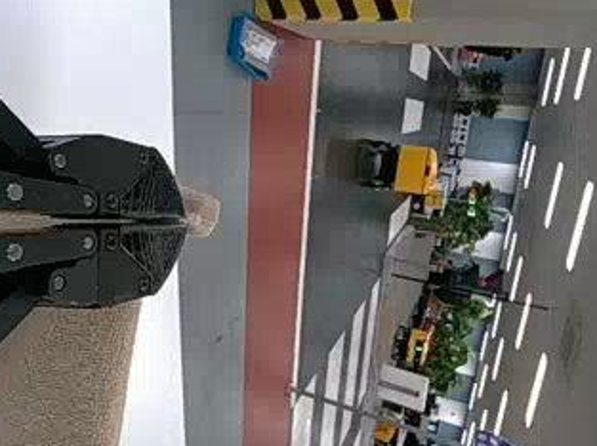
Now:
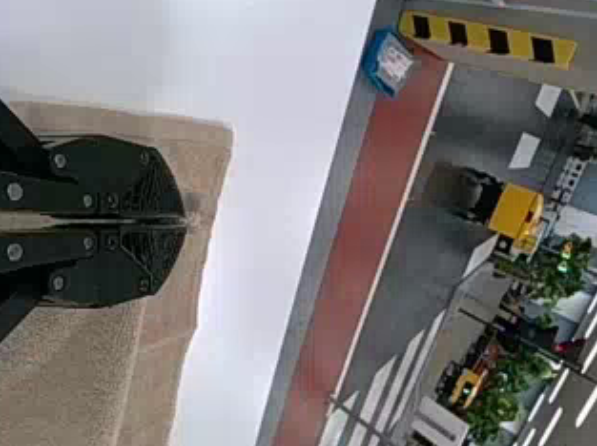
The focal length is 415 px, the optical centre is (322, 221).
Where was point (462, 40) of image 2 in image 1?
[315, 14]
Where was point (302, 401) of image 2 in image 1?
[261, 396]
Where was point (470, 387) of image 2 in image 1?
[421, 344]
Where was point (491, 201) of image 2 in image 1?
[391, 165]
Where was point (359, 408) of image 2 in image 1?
[322, 390]
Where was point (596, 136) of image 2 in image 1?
[472, 91]
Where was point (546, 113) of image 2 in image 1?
[422, 77]
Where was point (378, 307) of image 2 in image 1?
[313, 289]
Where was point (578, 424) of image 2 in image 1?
[518, 346]
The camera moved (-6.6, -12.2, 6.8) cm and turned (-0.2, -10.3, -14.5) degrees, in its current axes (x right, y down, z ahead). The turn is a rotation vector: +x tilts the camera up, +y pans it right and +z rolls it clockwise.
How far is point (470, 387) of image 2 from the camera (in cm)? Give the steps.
In image 1: (421, 344)
Lens distortion: small
Without the rotation = (421, 344) rotated by (0.2, 10.3, 14.5) degrees = (467, 381)
Disparity in y = 381 - 387 = -6 px, too small to triangulate
Estimated depth ≈ 850.9 cm
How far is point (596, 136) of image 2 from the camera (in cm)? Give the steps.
In image 1: (472, 91)
Lens distortion: small
Without the rotation = (472, 91) rotated by (0.2, 10.3, 14.5) degrees = (595, 133)
Disparity in y = 133 - 136 = -3 px, too small to triangulate
Estimated depth ≈ 1260.7 cm
